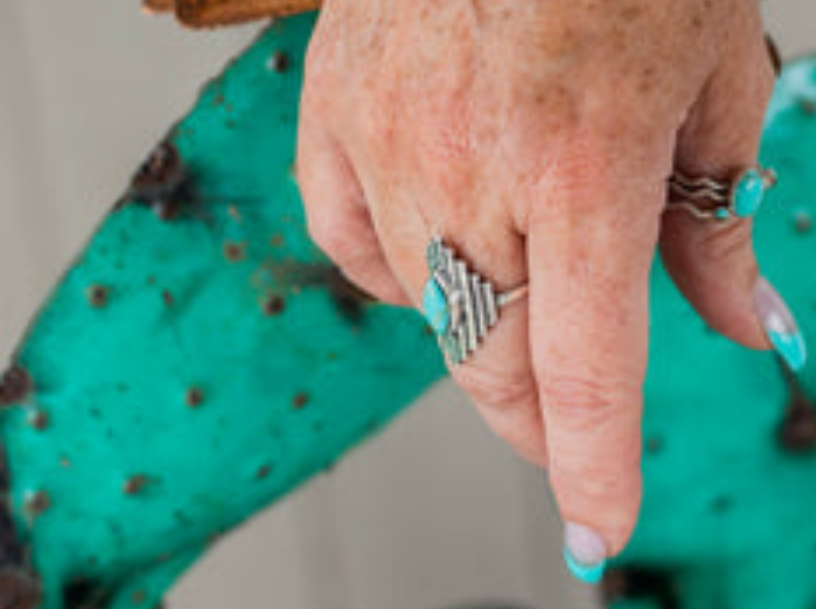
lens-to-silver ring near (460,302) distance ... 42.6 cm
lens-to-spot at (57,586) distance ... 50.4 cm
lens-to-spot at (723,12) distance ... 43.3 cm
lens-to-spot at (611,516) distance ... 43.7 cm
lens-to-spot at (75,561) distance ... 50.5 cm
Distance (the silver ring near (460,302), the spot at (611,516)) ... 4.6 cm
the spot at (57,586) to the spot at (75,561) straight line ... 0.6 cm
